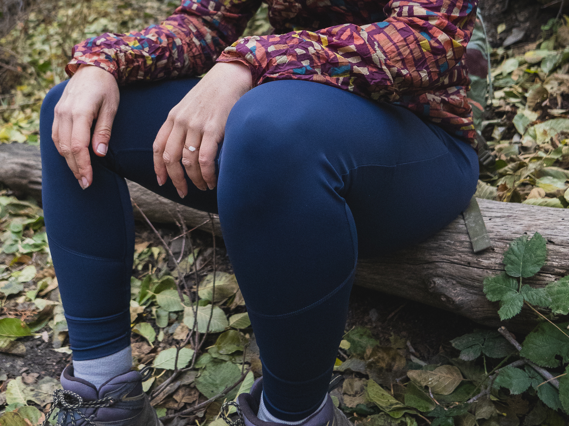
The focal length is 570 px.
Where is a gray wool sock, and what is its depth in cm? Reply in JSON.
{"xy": [275, 420], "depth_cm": 77.7}
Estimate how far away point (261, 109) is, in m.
0.62
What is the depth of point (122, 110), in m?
0.82
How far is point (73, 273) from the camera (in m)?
0.84
